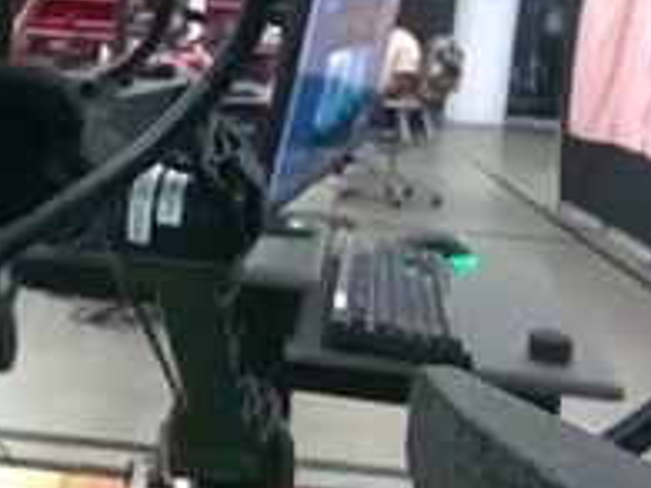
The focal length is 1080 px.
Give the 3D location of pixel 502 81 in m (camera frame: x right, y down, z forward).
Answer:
(0.834, -0.803, 5.647)

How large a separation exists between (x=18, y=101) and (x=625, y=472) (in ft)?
0.81

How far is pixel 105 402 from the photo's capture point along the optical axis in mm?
3545

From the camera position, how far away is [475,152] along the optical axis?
225.29 inches

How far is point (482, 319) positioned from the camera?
4.560ft

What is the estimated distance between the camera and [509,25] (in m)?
5.64

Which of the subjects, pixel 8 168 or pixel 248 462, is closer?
pixel 8 168

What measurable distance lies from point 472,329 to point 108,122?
3.405ft

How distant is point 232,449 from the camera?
2.528 ft

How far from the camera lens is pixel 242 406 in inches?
28.87

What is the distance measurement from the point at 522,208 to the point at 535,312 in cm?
414.1

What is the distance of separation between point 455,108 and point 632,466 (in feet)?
18.76

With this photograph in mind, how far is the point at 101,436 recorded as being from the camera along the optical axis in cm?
327.2

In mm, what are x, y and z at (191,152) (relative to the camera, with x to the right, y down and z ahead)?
(-66, -45, 528)

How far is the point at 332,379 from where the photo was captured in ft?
4.07

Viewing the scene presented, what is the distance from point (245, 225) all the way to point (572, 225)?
17.304ft

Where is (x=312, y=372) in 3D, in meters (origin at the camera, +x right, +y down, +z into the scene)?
(-0.021, 0.143, 1.235)

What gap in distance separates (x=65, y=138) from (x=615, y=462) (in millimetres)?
245

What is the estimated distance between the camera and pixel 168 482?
93.7 centimetres
